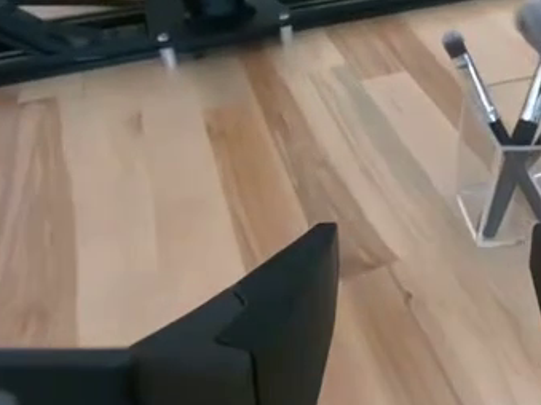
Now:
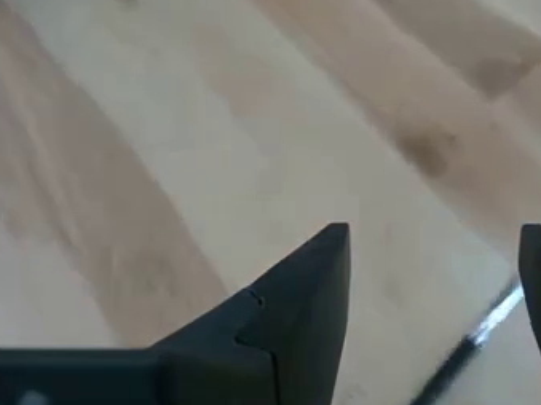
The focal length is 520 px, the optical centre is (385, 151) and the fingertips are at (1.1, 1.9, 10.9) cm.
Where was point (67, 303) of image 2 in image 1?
out of view
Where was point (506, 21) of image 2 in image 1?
[374, 230]
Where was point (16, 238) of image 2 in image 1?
out of view
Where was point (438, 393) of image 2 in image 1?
out of view
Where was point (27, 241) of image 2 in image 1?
out of view
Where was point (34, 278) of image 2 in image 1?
out of view
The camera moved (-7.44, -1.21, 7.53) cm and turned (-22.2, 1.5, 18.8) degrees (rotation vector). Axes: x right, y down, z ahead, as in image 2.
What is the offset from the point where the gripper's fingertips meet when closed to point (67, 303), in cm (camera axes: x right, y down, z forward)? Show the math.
In image 1: out of view, so can't triangulate
Estimated depth: about 20.8 cm
Right of the camera: about -12.9 cm
Down from the camera: about 6.2 cm
Offset = (right, down, depth) - fingertips = (-12.9, 6.2, 20.8) - (1.1, 1.9, 10.9) = (-14.0, 4.3, 9.9) cm
Would the fingertips close on that exact spot? no
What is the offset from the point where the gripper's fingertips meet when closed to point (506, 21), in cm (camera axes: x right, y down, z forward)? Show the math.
In image 1: (374, 230)
Lens distortion: small
Corrected for the turn = (374, 230) rotated by (22.2, -1.5, -18.8) degrees = (353, 31)
Disparity in x = 353 - 506 = -153 px
Pixels from centre = 353 - 385 = -32 px
Depth = (focal length * move right - pixels from centre * move ahead) / disparity = (520 * (-7.44) - (-32) * 7.53) / (-153) = (-3868.8 - (-240.96)) / (-153) = -3627.84 / (-153) = 23.7 cm
Right of the camera = (x - centre x) * depth / focal length = (506 - 385) * 23.7 / 520 = 5.5 cm
Down from the camera = (y - centre y) * depth / focal length = (21 - 151) * 23.7 / 520 = -5.9 cm
Offset = (right, down, depth) - fingertips = (5.5, -5.9, 23.7) - (1.1, 1.9, 10.9) = (4.4, -7.8, 12.8) cm
Would the fingertips close on that exact spot? no
